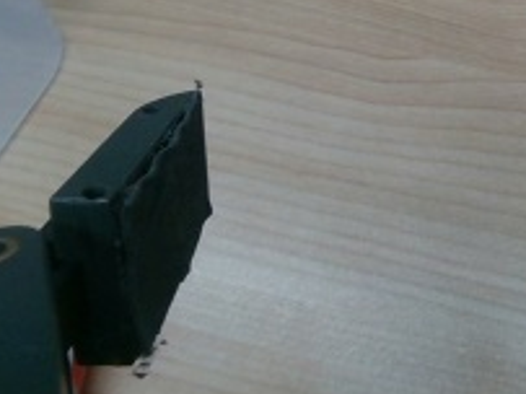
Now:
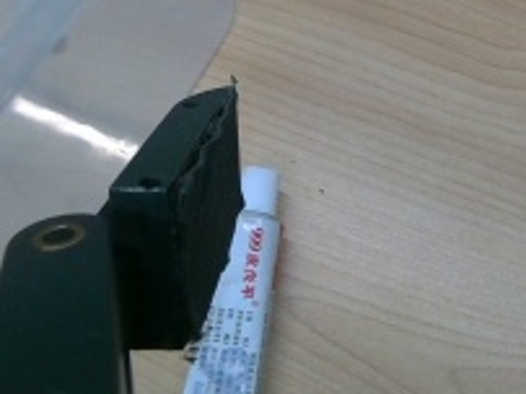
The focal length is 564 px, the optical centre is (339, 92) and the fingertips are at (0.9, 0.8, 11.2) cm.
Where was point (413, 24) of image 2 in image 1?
[281, 46]
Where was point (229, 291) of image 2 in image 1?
out of view
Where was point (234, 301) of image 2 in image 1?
out of view
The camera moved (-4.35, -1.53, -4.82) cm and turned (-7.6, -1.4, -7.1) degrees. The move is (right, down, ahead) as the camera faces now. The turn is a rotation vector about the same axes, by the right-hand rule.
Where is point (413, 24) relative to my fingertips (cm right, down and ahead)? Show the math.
In image 1: (281, 46)
Lens distortion: small
With the camera's turn undone = (281, 46) rotated by (7.6, 1.4, 7.1) degrees = (305, -36)
Disparity in x = 305 − 413 = -108 px
Pixels from centre = 305 − 339 = -34 px
Depth = (focal length × move right − pixels from centre × move ahead) / disparity = (564 × (-4.35) − (-34) × (-4.82)) / (-108) = (-2453.4 − 163.88) / (-108) = -2617.28 / (-108) = 24.2 cm
Right of the camera = (x − centre x) × depth / focal length = (413 − 339) × 24.2 / 564 = 3.2 cm
Down from the camera = (y − centre y) × depth / focal length = (24 − 92) × 24.2 / 564 = -2.9 cm
Offset = (right, down, depth) − fingertips = (3.2, -2.9, 24.2) − (0.9, 0.8, 11.2) = (2.3, -3.7, 13.0) cm
Between the fingers? no
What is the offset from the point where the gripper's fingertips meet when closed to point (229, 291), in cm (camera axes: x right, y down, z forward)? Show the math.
In image 1: out of view, so can't triangulate
Depth by eye ≈ 17.7 cm
Right of the camera = (x − centre x) × depth / focal length = (229 − 339) × 17.7 / 564 = -3.5 cm
Down from the camera = (y − centre y) × depth / focal length = (291 − 92) × 17.7 / 564 = 6.2 cm
Offset = (right, down, depth) − fingertips = (-3.5, 6.2, 17.7) − (0.9, 0.8, 11.2) = (-4.4, 5.4, 6.5) cm
Between the fingers? no
